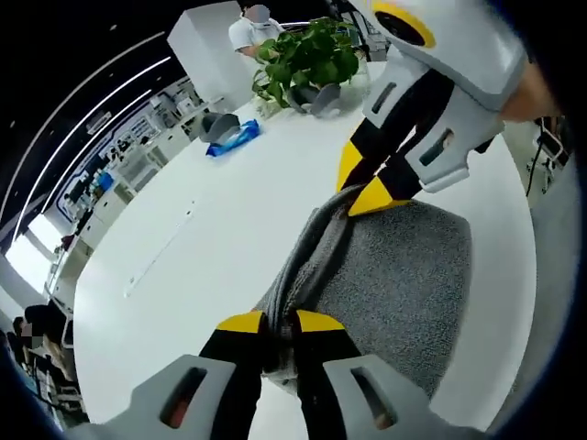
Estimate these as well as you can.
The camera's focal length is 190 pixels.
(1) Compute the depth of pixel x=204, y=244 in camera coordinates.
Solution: 28.8 centimeters
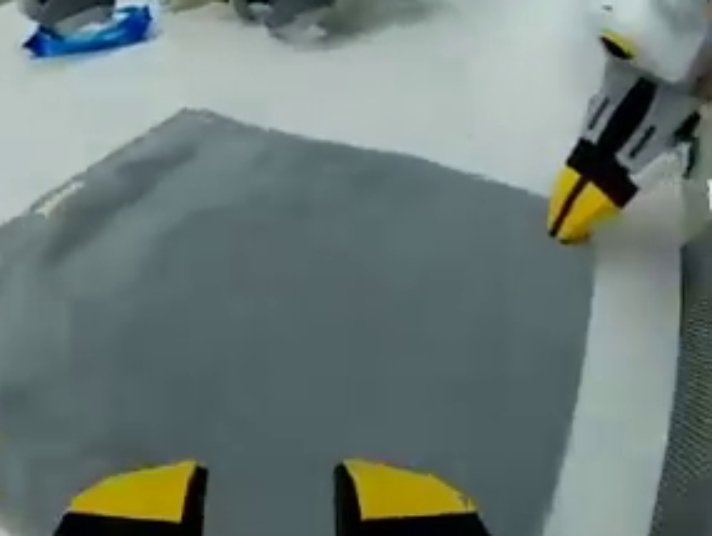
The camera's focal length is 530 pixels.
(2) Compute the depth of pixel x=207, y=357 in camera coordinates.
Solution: 25.0 centimeters
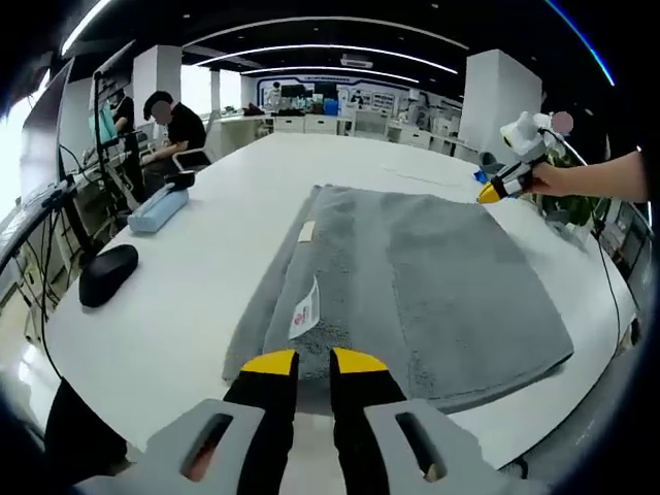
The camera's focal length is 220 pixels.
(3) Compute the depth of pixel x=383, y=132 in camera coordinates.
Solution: 234.9 centimeters
